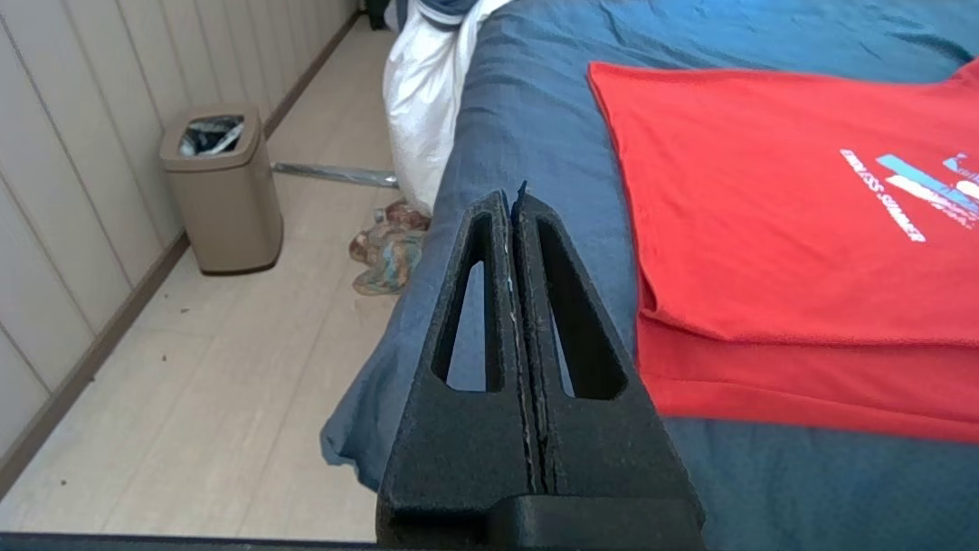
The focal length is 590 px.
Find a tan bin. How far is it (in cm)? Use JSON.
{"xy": [221, 183], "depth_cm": 121.8}
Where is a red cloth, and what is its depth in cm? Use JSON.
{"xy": [836, 309], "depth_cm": 39.6}
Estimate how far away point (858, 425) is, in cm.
36.1
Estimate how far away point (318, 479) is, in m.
1.017
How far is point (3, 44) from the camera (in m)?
0.916
